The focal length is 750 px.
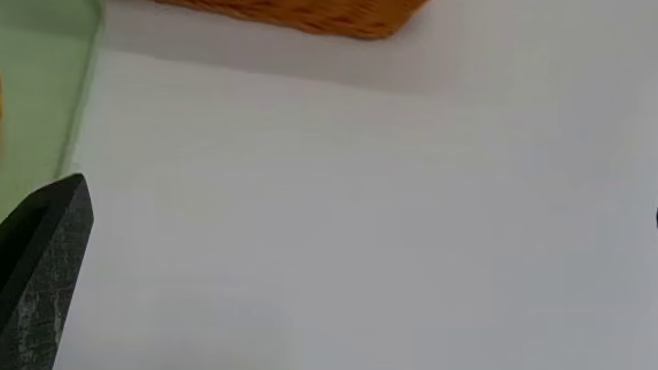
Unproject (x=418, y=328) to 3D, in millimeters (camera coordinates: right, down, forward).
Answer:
(46, 73, 380)

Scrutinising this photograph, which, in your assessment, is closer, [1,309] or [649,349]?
[1,309]

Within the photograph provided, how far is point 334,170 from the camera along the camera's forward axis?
424mm

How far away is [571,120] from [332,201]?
0.176 metres

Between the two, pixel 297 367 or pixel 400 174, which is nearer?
pixel 297 367

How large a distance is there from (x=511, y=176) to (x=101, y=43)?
25.5 centimetres

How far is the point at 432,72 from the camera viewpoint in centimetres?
48.2

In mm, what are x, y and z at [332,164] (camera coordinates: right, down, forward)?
(2, -11, 426)

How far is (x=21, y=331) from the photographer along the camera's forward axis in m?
0.088

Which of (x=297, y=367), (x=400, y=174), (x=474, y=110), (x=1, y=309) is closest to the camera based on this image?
(x=1, y=309)

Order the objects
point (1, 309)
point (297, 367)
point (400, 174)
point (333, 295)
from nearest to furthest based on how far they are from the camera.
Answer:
1. point (1, 309)
2. point (297, 367)
3. point (333, 295)
4. point (400, 174)

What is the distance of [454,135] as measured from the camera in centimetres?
45.7

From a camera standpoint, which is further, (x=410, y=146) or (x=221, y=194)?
(x=410, y=146)

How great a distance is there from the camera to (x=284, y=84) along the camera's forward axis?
0.453 meters

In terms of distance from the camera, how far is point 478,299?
0.396 metres

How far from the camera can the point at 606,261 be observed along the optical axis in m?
0.427

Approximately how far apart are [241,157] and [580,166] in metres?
0.209

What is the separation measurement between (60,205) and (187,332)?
0.259 meters

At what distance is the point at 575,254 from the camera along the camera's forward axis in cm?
42.6

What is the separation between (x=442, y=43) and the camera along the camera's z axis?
49.9 centimetres

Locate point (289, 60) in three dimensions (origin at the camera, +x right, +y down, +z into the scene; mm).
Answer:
(-24, -76, 465)

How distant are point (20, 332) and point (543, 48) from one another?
18.86 inches

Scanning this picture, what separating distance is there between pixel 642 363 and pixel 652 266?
6.4 cm
